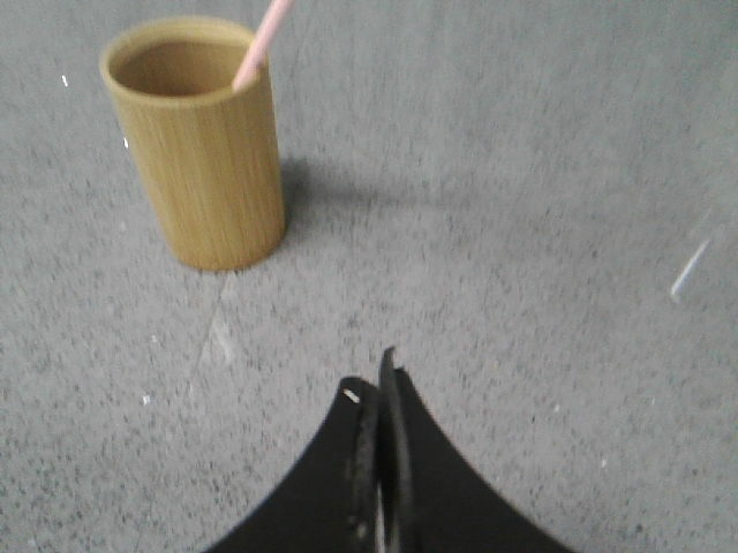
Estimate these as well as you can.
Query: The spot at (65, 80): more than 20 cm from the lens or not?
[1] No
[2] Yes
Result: [2] Yes
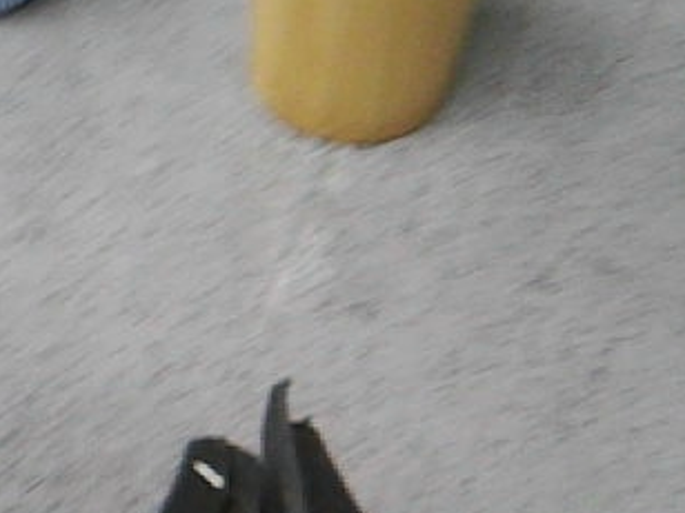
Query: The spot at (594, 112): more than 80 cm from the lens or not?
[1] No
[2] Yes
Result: [1] No
